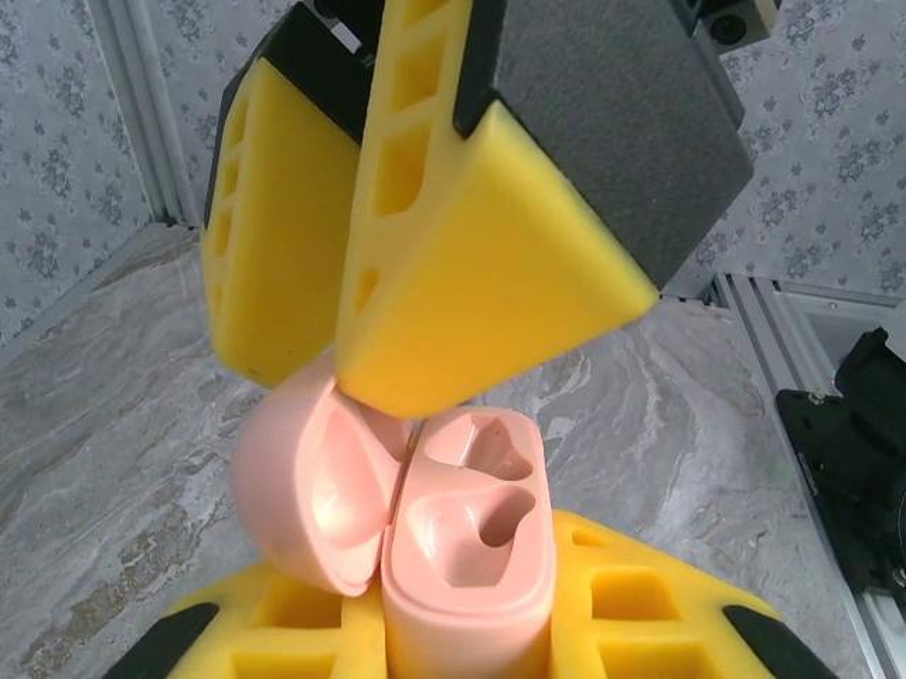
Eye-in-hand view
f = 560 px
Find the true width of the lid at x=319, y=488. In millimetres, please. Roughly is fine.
20
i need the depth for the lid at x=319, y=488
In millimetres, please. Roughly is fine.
62
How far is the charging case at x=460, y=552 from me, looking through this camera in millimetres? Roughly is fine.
70
